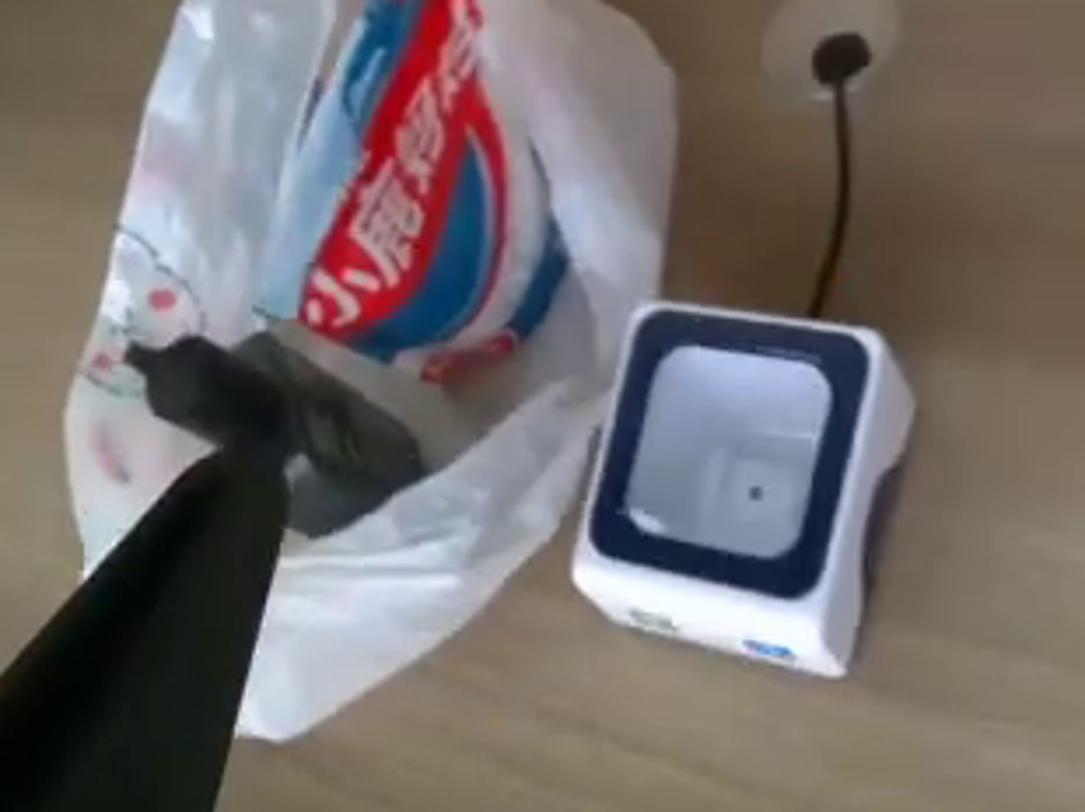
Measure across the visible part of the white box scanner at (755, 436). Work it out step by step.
Real span ≈ 11.7 cm
Opposite edges: (705, 642), (784, 319)
Span in pixels = √((784 − 705)² + (642 − 319)²) = 333 px
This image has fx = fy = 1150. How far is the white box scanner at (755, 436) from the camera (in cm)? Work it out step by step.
Depth = focal length × real span / span in pixels = 1150 × 11.7 / 333 = 40.4 cm
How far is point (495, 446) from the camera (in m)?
0.411
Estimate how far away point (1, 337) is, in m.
0.613
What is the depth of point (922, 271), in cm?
45.7
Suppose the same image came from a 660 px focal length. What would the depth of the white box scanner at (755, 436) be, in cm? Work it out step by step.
Depth = focal length × real span / span in pixels = 660 × 11.7 / 333 = 23.2 cm
